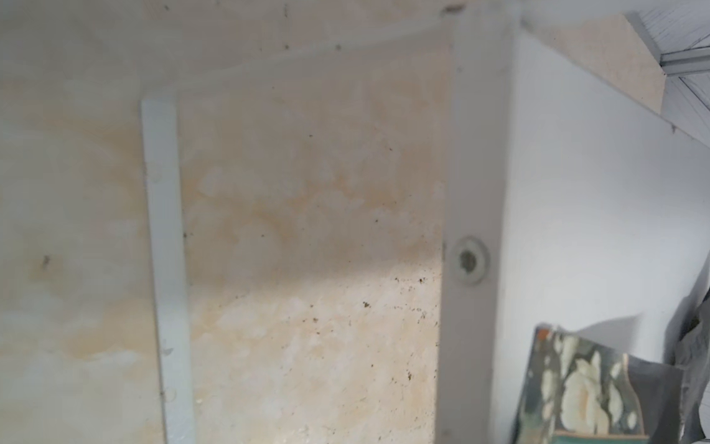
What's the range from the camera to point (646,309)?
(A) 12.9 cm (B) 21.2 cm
(A)
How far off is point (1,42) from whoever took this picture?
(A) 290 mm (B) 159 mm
(B)
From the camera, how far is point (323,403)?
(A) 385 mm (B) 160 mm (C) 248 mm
(C)
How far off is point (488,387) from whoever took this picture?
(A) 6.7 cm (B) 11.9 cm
(A)
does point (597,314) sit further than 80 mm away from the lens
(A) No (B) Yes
(B)
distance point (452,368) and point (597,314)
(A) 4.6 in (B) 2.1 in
(B)
